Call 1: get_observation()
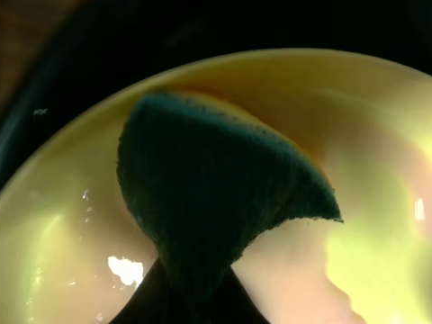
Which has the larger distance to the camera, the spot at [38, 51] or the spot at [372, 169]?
The spot at [372, 169].
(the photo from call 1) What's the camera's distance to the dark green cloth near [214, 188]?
7.4 cm.
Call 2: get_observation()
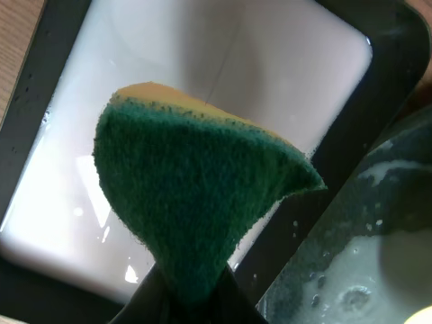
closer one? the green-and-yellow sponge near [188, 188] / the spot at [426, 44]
The green-and-yellow sponge near [188, 188].
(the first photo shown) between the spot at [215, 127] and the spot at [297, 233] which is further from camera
The spot at [297, 233].
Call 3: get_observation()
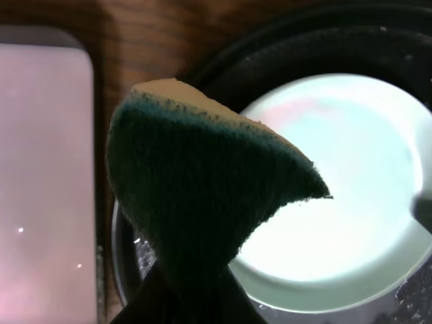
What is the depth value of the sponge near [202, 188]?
7.0 cm.
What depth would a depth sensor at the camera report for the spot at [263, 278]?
25.1 cm.
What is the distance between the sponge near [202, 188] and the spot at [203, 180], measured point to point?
0.2 cm.
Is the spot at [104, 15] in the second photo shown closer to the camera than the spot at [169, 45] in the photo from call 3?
Yes.
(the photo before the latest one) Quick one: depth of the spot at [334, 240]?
23.8 cm.
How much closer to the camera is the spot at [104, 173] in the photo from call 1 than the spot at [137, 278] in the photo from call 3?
15.0 cm.
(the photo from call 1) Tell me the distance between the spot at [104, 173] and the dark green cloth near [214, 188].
3.7 cm.
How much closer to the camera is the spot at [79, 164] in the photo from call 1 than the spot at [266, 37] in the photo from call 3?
11.2 cm.
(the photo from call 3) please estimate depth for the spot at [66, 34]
19.1 cm.
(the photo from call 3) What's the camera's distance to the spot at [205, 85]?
20.6 cm.
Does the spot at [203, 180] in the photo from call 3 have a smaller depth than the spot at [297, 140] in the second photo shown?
Yes.
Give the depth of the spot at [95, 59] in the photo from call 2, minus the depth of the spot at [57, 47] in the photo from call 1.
9.6 cm.
